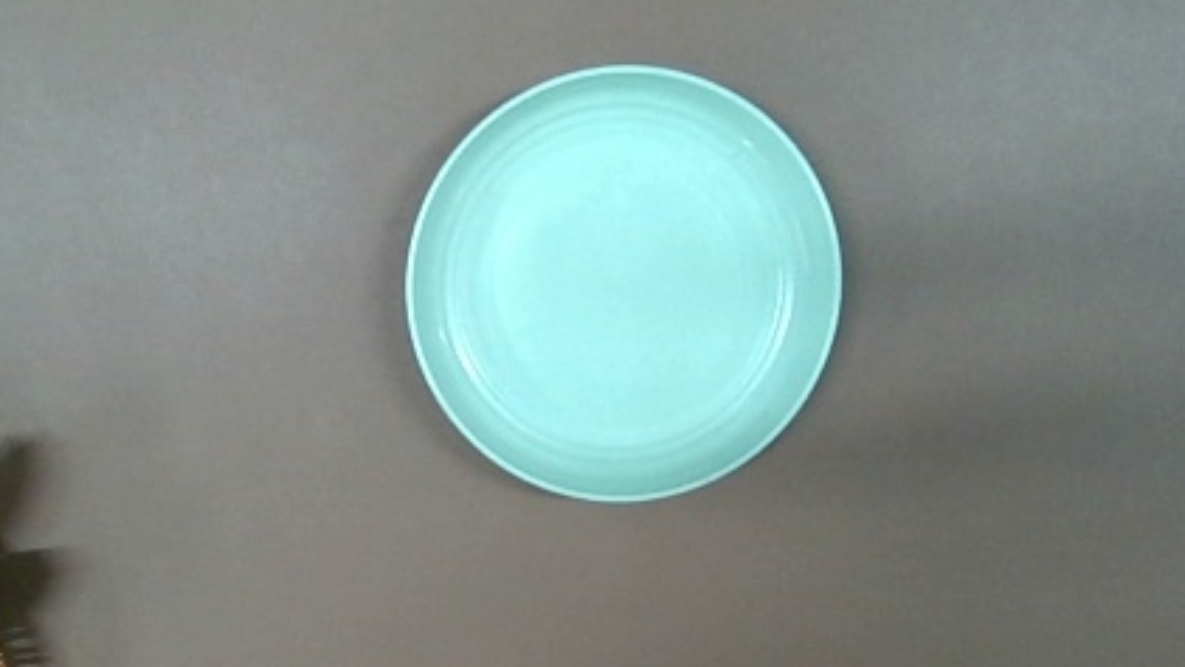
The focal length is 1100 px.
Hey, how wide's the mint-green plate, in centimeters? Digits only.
20.0
